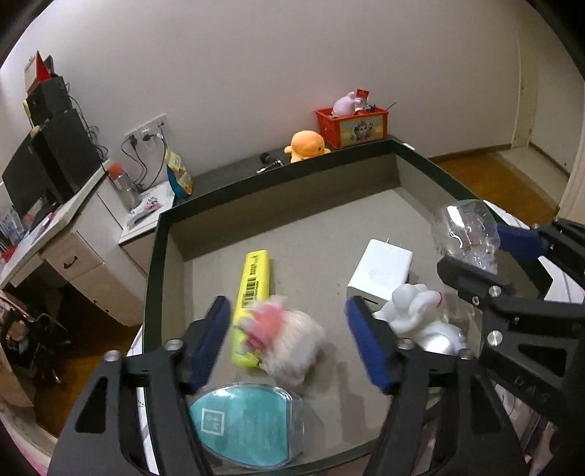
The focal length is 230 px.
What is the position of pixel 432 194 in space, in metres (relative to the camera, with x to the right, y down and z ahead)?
(0.149, -0.048, 0.192)

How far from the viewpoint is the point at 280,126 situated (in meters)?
1.047

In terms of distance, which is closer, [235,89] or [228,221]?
[228,221]

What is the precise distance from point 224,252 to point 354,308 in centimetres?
16.2

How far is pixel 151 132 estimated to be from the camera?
853 millimetres

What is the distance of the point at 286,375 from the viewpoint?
4.38 inches

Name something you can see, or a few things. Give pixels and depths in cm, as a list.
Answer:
- orange plush [307, 146]: 86.5 cm
- white charger [380, 272]: 14.9 cm
- teal oval case [248, 424]: 8.7 cm
- red crate [351, 126]: 92.4 cm
- yellow highlighter [253, 285]: 17.3 cm
- white figurine [413, 307]: 10.2 cm

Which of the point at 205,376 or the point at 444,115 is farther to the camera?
the point at 444,115

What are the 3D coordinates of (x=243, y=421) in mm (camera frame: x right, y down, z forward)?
(-23, 95, 88)

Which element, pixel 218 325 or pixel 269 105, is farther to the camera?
pixel 269 105

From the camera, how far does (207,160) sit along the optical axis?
105.6cm

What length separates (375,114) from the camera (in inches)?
35.24

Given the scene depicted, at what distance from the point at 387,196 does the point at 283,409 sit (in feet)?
0.762

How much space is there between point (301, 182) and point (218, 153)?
3.221ft

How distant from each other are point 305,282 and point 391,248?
0.245 ft

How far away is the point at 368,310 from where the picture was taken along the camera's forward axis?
0.302 ft

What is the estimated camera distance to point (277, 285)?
0.613 ft

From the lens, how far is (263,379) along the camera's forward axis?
133 mm
